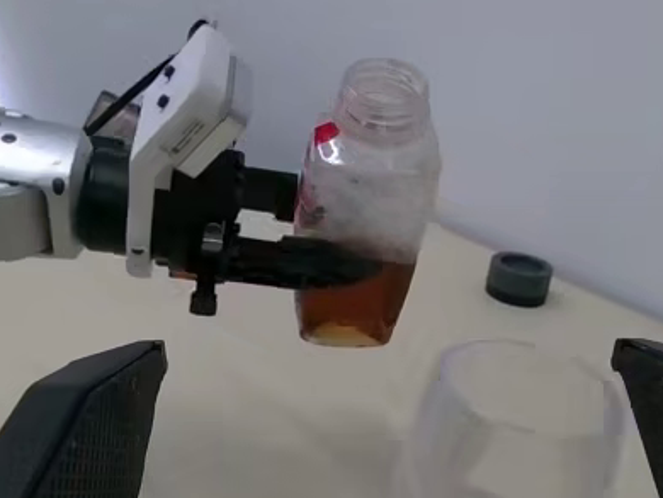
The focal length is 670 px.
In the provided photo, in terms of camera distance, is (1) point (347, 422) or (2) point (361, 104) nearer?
(2) point (361, 104)

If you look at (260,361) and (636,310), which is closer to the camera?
(260,361)

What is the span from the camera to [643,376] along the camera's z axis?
9.5cm

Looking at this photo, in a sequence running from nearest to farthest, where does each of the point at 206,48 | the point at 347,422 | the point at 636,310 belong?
the point at 206,48 < the point at 347,422 < the point at 636,310

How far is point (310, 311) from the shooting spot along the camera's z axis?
1.087 ft

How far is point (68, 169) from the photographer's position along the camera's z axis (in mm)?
280

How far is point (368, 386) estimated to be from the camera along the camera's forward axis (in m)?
0.477

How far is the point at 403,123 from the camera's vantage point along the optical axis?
273mm

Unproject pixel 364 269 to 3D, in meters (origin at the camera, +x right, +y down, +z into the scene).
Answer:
(0.015, 0.010, 0.306)

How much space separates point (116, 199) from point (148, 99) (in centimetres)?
5.1

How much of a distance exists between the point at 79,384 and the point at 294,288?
232 millimetres

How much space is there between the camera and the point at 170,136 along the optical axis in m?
0.250

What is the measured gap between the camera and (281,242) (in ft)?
0.983

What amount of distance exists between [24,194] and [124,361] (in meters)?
0.217

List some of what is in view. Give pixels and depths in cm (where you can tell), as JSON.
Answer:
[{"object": "wine glass", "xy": [510, 478]}, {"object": "bottle", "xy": [366, 198], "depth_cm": 28.4}]

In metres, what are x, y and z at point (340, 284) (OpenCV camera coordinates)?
(0.004, 0.017, 0.308)

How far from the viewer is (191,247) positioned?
0.293m

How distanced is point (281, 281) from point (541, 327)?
369 mm
